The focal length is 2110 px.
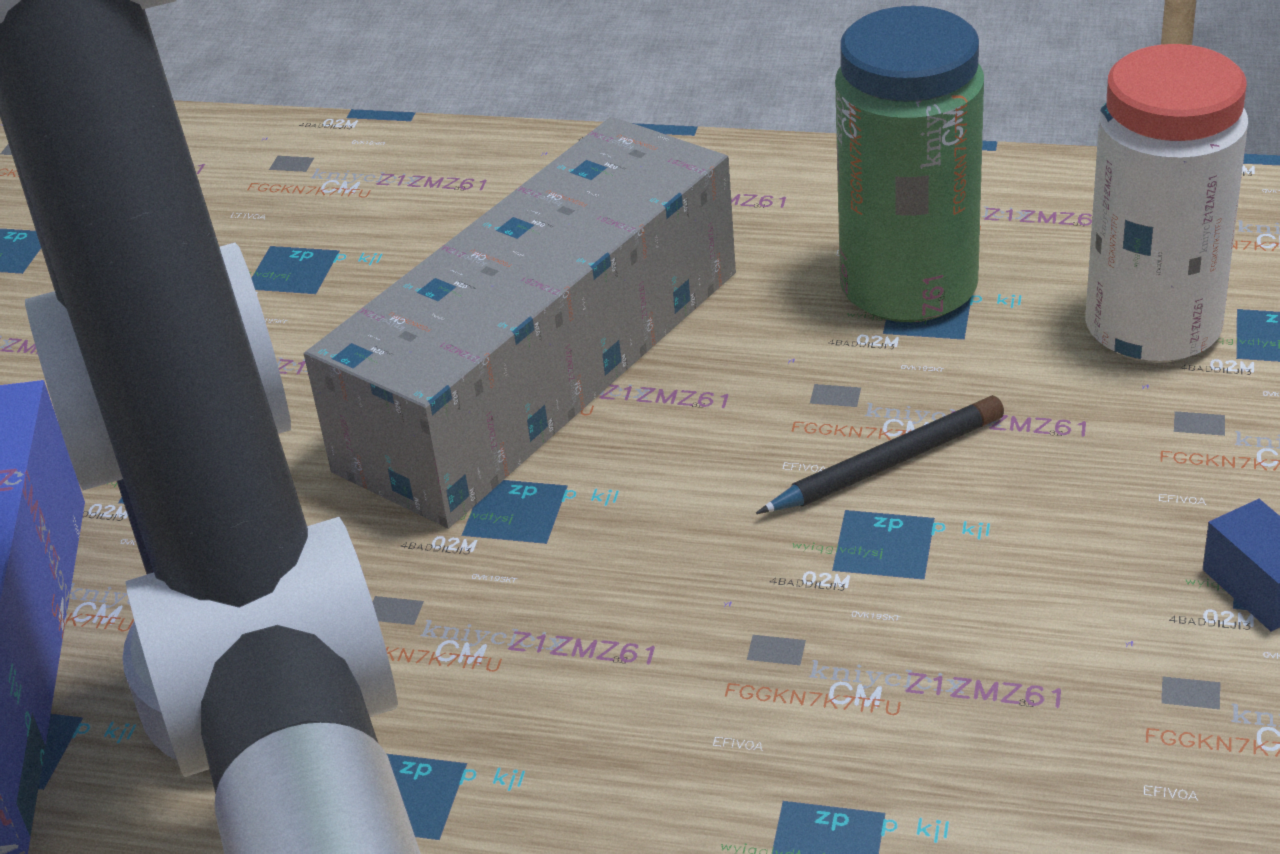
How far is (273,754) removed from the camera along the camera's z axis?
0.626 meters

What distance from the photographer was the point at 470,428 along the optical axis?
0.882 m

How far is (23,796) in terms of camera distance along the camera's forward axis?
781mm

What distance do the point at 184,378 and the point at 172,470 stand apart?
30 mm

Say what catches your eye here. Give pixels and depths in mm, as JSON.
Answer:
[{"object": "pen", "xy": [888, 454], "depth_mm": 895}, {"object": "block", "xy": [1247, 559], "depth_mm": 810}]

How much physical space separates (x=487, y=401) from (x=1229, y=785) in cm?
33.4

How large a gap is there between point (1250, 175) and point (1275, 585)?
0.316 m

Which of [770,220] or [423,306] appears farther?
[770,220]

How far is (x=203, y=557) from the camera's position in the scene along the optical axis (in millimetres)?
674

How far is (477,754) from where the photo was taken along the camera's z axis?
79.8 centimetres

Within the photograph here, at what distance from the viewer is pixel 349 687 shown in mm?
667

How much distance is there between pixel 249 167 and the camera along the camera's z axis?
1.127m

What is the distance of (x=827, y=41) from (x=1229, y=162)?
1648mm

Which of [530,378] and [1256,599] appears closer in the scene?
[1256,599]

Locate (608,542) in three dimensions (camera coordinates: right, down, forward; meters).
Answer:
(-0.013, 0.048, 0.881)

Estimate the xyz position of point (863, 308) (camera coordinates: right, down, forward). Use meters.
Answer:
(0.103, -0.055, 0.978)

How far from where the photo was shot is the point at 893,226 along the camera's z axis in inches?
36.96
